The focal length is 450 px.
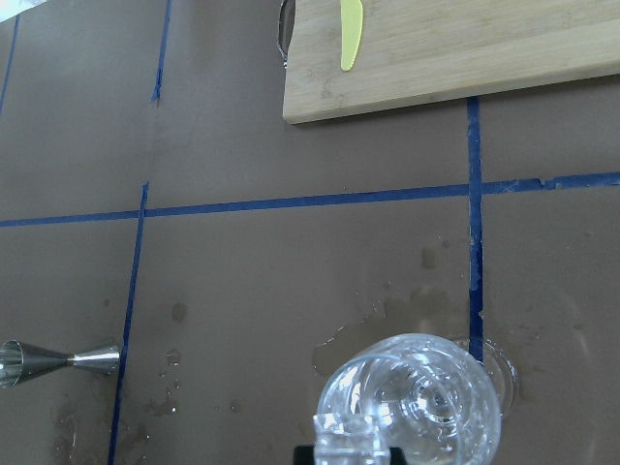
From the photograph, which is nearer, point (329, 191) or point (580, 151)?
point (580, 151)

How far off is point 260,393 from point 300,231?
6.46 inches

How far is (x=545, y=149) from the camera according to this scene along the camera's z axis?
14.00 inches

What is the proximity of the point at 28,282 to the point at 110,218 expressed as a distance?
0.186 m

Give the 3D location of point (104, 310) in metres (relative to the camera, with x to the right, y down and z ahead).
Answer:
(-0.262, 0.100, 0.566)

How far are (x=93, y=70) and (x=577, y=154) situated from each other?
2.146ft

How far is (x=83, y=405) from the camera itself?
0.552m

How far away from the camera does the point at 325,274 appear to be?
0.428 m

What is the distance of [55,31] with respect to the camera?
29.52 inches

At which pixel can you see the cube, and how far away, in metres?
[346, 437], 0.152 metres

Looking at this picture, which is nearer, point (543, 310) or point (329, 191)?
point (543, 310)

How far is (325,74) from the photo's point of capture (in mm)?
451

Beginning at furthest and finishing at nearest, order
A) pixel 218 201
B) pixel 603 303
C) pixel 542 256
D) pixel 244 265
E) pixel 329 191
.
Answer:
pixel 218 201
pixel 244 265
pixel 329 191
pixel 542 256
pixel 603 303

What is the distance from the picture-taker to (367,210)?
0.419 metres

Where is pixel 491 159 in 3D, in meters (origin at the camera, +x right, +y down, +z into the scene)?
(0.151, -0.060, 0.374)

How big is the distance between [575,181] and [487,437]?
0.218m

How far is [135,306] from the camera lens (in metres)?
0.542

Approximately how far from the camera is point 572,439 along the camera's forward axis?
1.025ft
